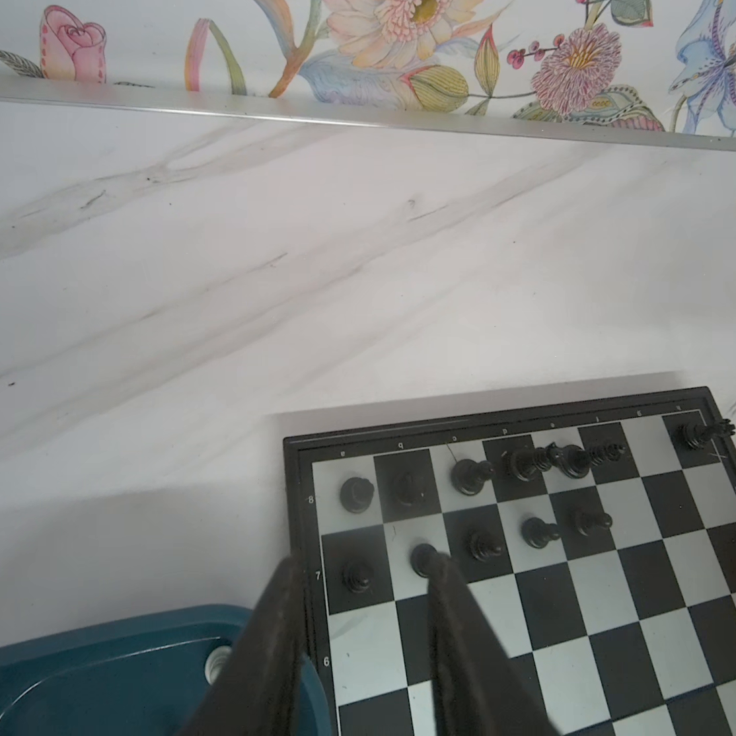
Suppose the image is cut in two down the middle and only the right piece is saved. Is the part of the teal tray at x=49, y=685 in the saved piece? Answer: No.
In a selfie-style mirrored version of this photo, is the board at x=597, y=596 on the right side? Answer: No.
